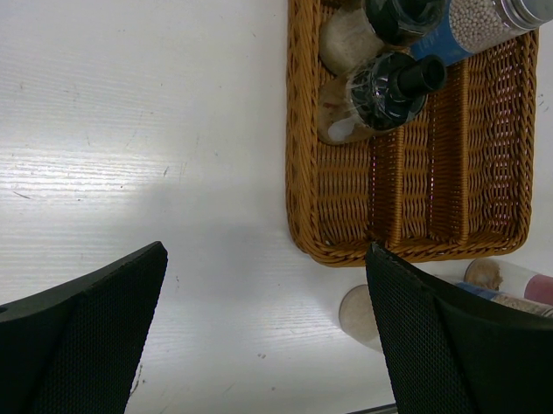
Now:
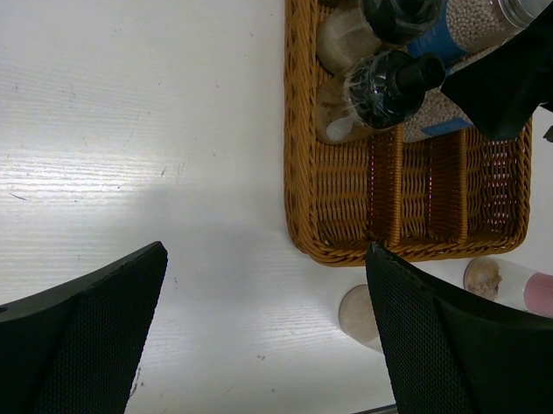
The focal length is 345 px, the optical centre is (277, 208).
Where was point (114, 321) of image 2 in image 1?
on the gripper
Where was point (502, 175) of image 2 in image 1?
[504, 176]
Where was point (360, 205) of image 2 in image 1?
[362, 206]
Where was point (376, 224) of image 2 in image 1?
[377, 225]
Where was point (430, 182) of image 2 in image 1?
[431, 183]
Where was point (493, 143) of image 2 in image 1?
[496, 144]
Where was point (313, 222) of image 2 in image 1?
[314, 222]
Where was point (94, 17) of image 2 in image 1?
[97, 17]
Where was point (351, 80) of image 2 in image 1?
[353, 82]
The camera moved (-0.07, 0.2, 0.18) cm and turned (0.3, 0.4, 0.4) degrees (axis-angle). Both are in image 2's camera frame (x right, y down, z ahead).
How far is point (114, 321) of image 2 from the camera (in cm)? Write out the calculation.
Match in image 1: it moves with the camera, so can't triangulate
Depth by eye ≈ 10.2 cm
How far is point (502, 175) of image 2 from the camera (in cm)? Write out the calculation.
Match in image 1: (504, 176)
Lens distortion: small
Corrected for the turn = (504, 176) rotated by (-0.3, -0.4, -0.4) degrees = (500, 176)
Parallax in x = 500 - 502 = -2 px, too small to triangulate
Depth by eye ≈ 41.7 cm
